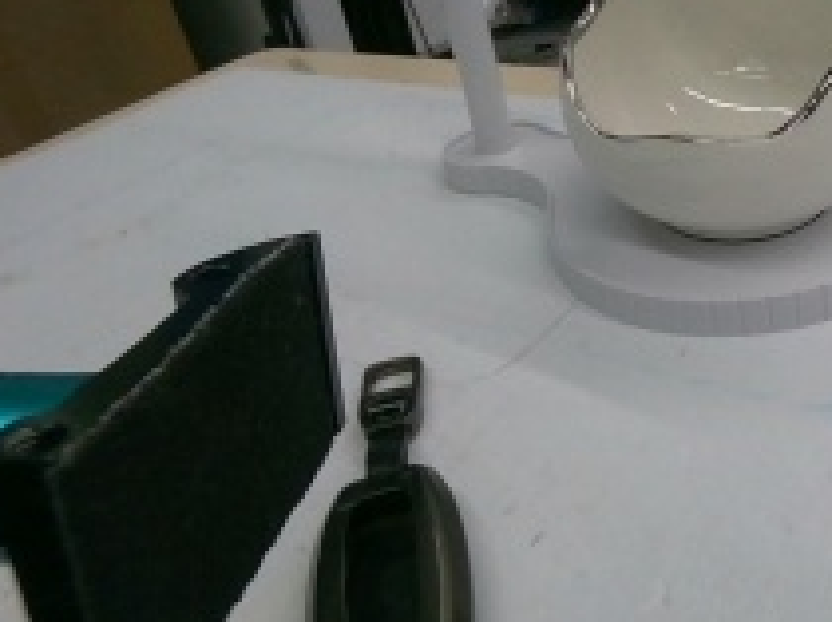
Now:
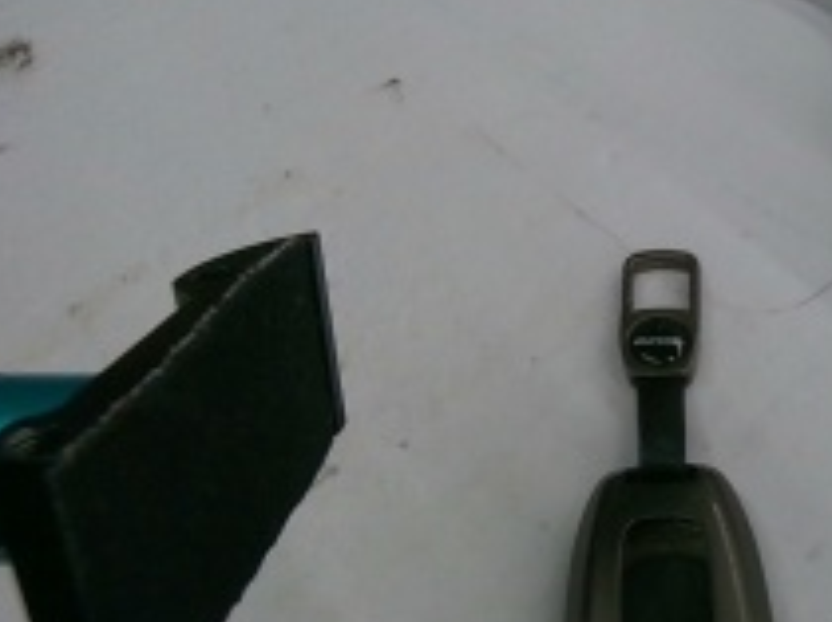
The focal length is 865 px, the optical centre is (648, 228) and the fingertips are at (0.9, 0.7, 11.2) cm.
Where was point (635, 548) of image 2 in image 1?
[360, 525]
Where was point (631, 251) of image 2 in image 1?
[371, 364]
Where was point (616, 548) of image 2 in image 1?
[342, 522]
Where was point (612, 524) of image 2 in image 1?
[341, 509]
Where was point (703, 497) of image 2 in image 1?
[411, 477]
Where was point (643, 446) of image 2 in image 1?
[370, 468]
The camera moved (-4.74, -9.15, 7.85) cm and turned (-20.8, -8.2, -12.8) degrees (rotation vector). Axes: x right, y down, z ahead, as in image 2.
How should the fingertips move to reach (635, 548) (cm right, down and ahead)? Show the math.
In image 1: (360, 525)
Lens distortion: small
With the camera's turn undone = (360, 525) rotated by (20.8, 8.2, 12.8) degrees = (482, 146)
Disparity in y = 146 - 548 = -402 px
Pixels from centre = 146 - 228 = -82 px
Depth = (focal length · move down - pixels from centre · move ahead) / disparity = (865 · (-9.15) - (-82) · 7.85) / (-402) = (-7914.75 - (-643.7)) / (-402) = -7271.05 / (-402) = 18.1 cm
Right of the camera = (x - centre x) · depth / focal length = (635 - 648) · 18.1 / 865 = -0.3 cm
Down from the camera = (y - centre y) · depth / focal length = (548 - 228) · 18.1 / 865 = 6.7 cm
Offset = (right, down, depth) - fingertips = (-0.3, 6.7, 18.1) - (0.9, 0.7, 11.2) = (-1.2, 6.0, 6.9) cm
Is that point where the fingertips would close? no
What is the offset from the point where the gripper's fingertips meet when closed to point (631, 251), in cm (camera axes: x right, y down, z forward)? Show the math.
In image 1: (371, 364)
Lens distortion: small
With the camera's turn undone = (371, 364) rotated by (20.8, 8.2, 12.8) degrees = (511, -2)
Disparity in y = -2 - 251 = -253 px
Pixels from centre = -2 - 228 = -230 px
Depth = (focal length · move down - pixels from centre · move ahead) / disparity = (865 · (-9.15) - (-230) · 7.85) / (-253) = (-7914.75 - (-1805.5)) / (-253) = -6109.25 / (-253) = 24.1 cm
Right of the camera = (x - centre x) · depth / focal length = (631 - 648) · 24.1 / 865 = -0.5 cm
Down from the camera = (y - centre y) · depth / focal length = (251 - 228) · 24.1 / 865 = 0.6 cm
Offset = (right, down, depth) - fingertips = (-0.5, 0.6, 24.1) - (0.9, 0.7, 11.2) = (-1.4, -0.1, 12.9) cm
Is that point where the fingertips would close? no
